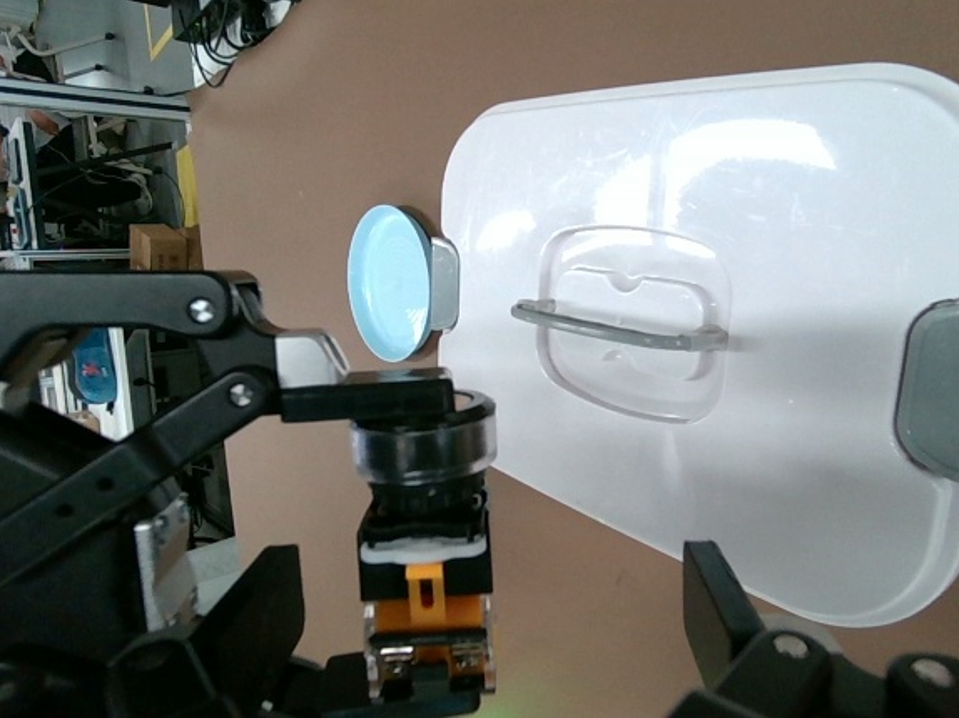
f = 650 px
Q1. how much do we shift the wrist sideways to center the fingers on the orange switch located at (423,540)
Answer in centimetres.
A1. left 1.7 centimetres

